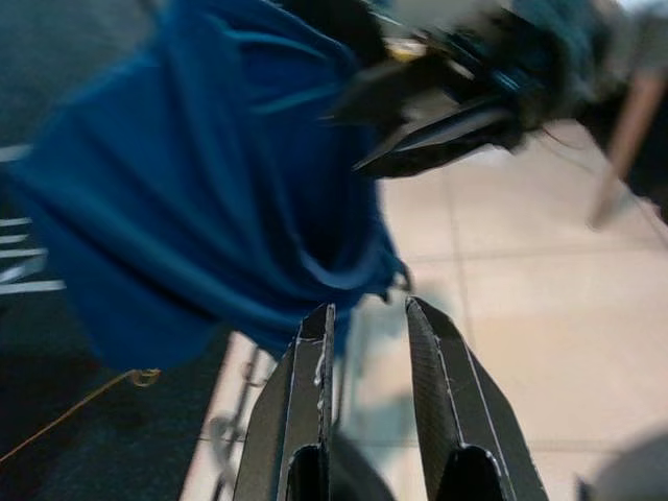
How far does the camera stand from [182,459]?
0.910 meters

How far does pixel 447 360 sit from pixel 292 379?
0.029 meters

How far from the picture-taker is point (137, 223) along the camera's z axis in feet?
1.193

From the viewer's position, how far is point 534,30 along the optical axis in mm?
197

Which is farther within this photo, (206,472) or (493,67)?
(206,472)

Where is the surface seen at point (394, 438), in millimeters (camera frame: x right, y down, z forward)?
(119, 392, 871)

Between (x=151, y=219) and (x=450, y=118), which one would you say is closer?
(x=450, y=118)

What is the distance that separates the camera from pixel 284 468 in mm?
65

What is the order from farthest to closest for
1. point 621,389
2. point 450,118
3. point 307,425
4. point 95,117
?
point 621,389 > point 95,117 > point 450,118 > point 307,425

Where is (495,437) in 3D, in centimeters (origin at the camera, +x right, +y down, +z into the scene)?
(2.5, 2.9, 6.6)

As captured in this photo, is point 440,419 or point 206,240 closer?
point 440,419

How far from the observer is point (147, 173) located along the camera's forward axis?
35.8 centimetres

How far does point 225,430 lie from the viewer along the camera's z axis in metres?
0.927

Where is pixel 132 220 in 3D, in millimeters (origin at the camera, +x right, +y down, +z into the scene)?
(-175, -25, 360)

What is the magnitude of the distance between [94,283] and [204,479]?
26.90 inches

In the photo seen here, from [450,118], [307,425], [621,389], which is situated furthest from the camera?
[621,389]

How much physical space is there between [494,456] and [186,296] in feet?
1.281

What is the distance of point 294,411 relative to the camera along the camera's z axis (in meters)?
0.070

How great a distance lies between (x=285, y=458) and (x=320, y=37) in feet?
1.456

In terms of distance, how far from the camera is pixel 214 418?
3.164 feet

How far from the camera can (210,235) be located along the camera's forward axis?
40.5 cm

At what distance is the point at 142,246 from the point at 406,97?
0.883ft

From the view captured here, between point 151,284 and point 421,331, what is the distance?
1.175ft
